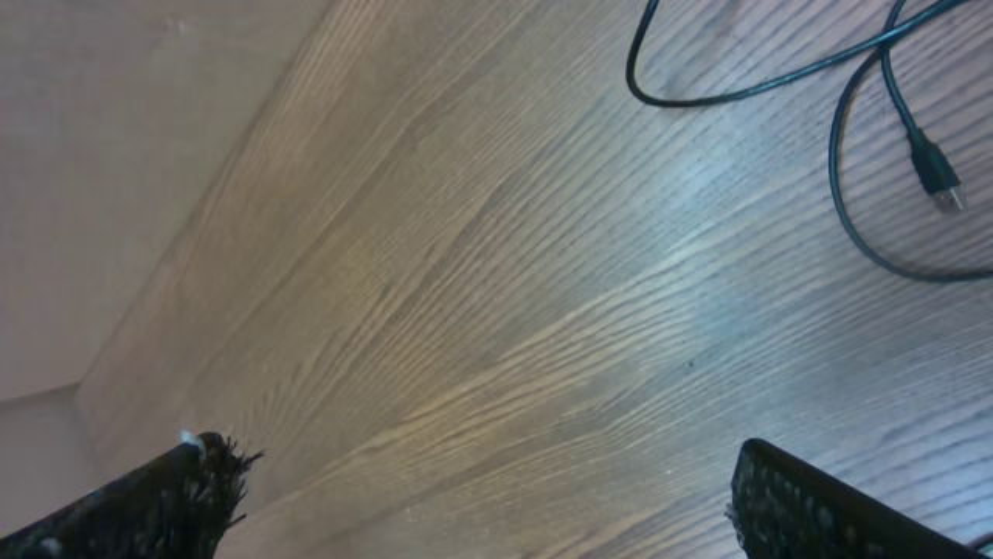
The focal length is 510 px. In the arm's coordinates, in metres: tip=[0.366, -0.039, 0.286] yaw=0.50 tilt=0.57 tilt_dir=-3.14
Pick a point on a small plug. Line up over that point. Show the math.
Small plug: pixel (939, 179)
Spot straight below the gripper: (703, 265)
Offset right in the picture ~ 0.119 m
Offset up in the picture ~ 0.058 m
Picture right, in the arm's axes = (cos(yaw), sin(yaw)) = (cos(0.50), sin(0.50)) = (0.878, 0.479)
Picture up, in the arm's axes = (-sin(yaw), cos(yaw)) = (-0.479, 0.878)
Move = offset right * picture right + offset up * picture up = 0.119 * (0.878, 0.479) + 0.058 * (-0.479, 0.878) = (0.077, 0.108) m
New position = tip + move = (0.366, -0.039) + (0.077, 0.108) = (0.443, 0.069) m
Distance to move = sqrt(0.077**2 + 0.108**2) = 0.133 m
Lined up to begin with (within 0.02 m)? 0.133 >= 0.02, so no
